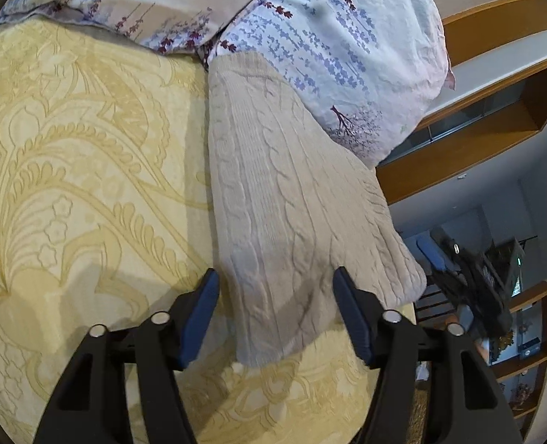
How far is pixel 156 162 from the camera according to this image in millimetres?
127

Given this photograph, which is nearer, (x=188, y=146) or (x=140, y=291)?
(x=140, y=291)

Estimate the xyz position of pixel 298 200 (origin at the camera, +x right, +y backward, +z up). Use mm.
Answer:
(16, -142, 13)

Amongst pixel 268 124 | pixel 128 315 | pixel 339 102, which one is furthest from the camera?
pixel 339 102

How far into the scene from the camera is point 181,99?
157mm

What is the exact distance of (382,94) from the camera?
25.6 cm

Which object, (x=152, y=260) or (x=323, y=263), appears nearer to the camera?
(x=152, y=260)

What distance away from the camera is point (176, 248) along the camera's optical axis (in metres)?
0.120

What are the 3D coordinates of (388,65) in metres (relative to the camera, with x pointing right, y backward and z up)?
(0.149, -0.222, 0.203)

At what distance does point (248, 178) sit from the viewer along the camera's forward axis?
0.135 meters

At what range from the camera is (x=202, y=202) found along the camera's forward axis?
5.68 inches

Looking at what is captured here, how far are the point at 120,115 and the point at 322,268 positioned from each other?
0.160 metres

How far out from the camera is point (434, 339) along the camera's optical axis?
0.210 ft

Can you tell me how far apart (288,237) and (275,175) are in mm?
40

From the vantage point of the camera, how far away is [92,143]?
0.095 meters

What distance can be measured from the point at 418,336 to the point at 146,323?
0.101 meters

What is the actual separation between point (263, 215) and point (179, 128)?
0.092 meters
